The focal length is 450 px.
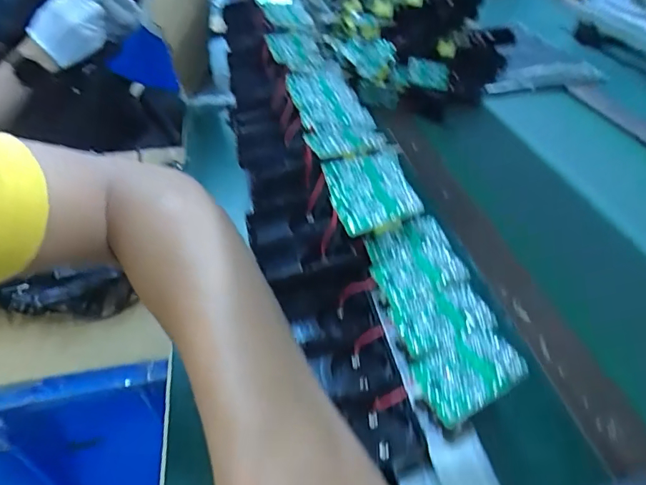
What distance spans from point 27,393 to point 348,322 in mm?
279

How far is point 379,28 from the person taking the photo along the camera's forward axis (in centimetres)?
72.8

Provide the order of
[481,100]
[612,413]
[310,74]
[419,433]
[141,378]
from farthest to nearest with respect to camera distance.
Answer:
[481,100], [310,74], [141,378], [612,413], [419,433]

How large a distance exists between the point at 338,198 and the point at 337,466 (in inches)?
8.78

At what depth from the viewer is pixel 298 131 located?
468 millimetres

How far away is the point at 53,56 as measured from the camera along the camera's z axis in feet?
2.45

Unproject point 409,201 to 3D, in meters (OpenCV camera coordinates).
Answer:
(0.068, -0.032, 0.349)

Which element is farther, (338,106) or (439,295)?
(338,106)

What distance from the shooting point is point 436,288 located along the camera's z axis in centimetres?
31.1

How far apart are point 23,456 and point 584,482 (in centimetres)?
48.3

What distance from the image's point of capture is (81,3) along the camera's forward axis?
28.12 inches

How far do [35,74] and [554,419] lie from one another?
2.838 ft

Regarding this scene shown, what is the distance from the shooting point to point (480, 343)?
0.28 meters

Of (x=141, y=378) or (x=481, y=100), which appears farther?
(x=481, y=100)

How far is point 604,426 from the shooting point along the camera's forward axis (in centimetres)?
31.4

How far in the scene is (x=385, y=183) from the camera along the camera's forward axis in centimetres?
36.1

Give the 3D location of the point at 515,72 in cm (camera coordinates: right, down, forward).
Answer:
(35.0, -30.8, 79.4)

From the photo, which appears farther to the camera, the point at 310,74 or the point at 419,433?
the point at 310,74

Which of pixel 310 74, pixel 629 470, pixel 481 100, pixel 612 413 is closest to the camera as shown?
pixel 629 470

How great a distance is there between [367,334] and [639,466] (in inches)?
8.15

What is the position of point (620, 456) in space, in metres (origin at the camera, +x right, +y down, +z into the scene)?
(0.206, 0.148, 0.298)

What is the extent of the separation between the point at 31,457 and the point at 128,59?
73.5 cm

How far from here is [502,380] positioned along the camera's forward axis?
25.5 cm
